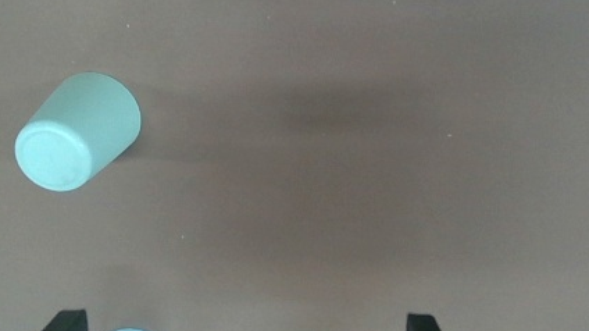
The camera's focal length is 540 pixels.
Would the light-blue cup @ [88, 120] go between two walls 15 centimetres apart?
Yes
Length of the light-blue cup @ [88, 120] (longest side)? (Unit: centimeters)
10.1 centimetres
